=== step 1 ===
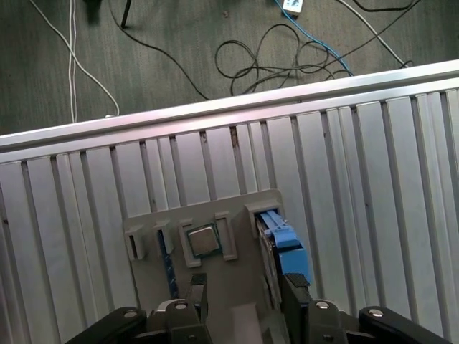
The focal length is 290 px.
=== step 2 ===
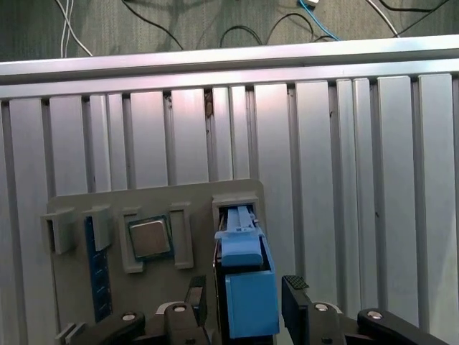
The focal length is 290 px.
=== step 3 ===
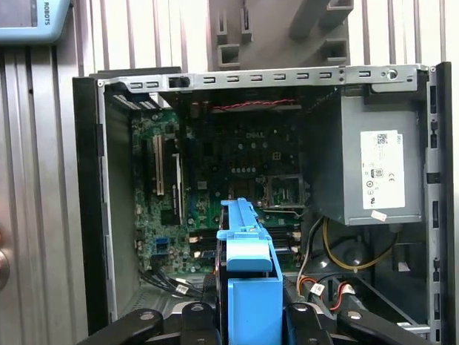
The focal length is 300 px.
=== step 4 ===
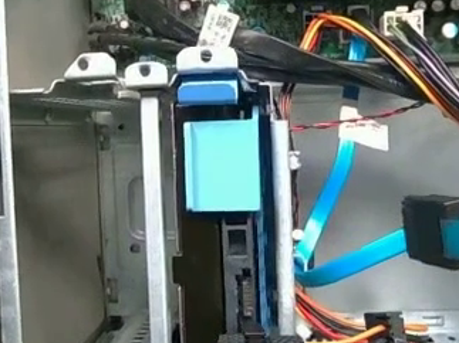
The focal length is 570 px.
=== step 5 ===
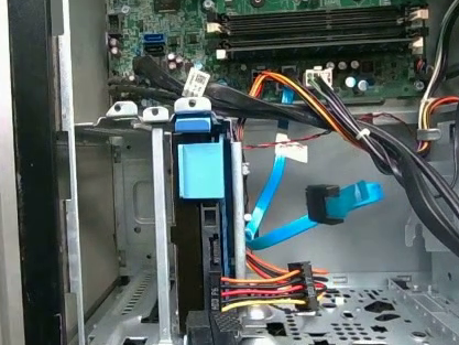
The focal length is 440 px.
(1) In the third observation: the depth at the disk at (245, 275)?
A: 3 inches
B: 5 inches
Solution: B: 5 inches
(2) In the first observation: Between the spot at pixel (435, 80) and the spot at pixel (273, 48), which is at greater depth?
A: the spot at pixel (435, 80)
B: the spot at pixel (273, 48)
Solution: B: the spot at pixel (273, 48)
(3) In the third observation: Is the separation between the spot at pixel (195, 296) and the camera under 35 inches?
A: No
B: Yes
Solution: B: Yes
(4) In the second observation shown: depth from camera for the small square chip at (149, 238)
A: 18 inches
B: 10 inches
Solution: B: 10 inches
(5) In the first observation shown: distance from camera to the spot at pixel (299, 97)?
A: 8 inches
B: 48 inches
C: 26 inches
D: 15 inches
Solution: D: 15 inches
